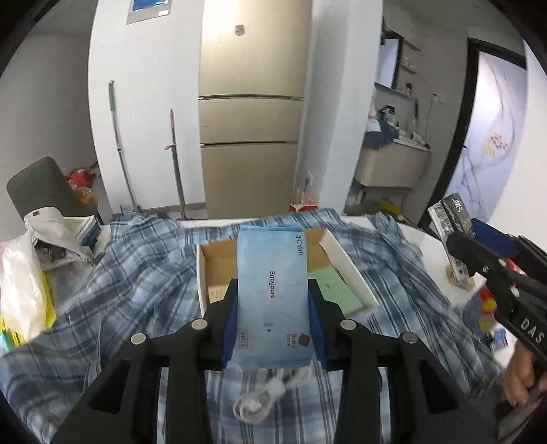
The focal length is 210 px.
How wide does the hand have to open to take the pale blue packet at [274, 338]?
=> 37 millimetres
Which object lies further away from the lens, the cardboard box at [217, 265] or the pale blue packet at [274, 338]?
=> the cardboard box
